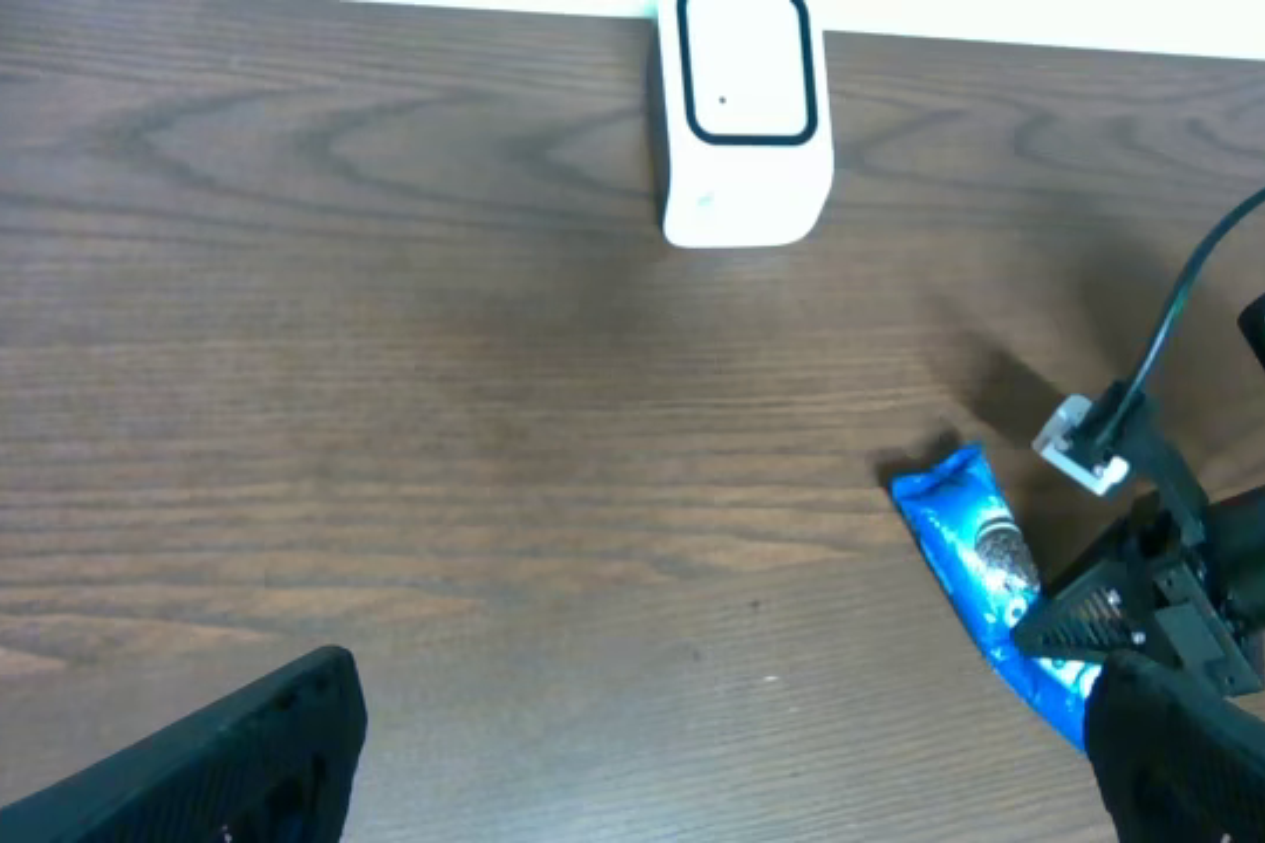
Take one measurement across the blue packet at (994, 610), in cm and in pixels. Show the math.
Real size ≈ 4.1 cm
Edges: (966, 626), (1039, 587)
Apparent size = √((1039 − 966)² + (626 − 587)²) = 83 px
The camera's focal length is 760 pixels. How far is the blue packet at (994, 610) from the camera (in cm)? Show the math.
Depth = focal length × real size ÷ apparent size = 760 × 4.1 ÷ 83 = 37.5 cm
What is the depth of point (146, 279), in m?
0.357
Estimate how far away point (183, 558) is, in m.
0.325
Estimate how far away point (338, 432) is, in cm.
35.6
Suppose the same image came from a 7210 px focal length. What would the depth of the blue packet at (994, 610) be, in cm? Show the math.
Depth = focal length × real size ÷ apparent size = 7210 × 4.1 ÷ 83 = 356.2 cm
